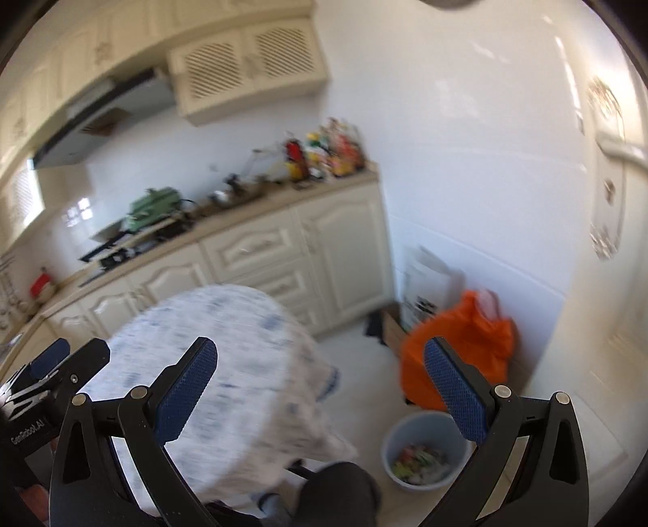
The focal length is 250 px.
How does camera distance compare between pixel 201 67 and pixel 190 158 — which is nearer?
pixel 201 67

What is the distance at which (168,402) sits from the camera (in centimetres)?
6.3

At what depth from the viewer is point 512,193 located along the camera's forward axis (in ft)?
1.473

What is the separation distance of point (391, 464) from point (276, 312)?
60.9 cm

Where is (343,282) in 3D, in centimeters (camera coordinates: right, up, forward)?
(12.2, -7.5, 120.1)

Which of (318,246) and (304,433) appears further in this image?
(318,246)

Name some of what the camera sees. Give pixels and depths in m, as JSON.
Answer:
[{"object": "grey bin", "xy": [425, 456], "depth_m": 0.596}]

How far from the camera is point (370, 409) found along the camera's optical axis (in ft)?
2.953

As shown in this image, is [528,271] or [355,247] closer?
[528,271]

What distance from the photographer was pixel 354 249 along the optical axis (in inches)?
45.37

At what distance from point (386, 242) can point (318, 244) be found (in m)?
0.348

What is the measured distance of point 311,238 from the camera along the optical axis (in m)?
1.066

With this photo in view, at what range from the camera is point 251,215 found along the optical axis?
0.955 m

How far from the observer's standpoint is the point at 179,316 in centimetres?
51.4

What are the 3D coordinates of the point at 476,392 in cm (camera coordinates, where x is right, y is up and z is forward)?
(5.3, -4.2, 6.3)

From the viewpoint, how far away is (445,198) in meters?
0.703

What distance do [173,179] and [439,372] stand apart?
160.3 centimetres

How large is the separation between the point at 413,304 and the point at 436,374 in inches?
33.44
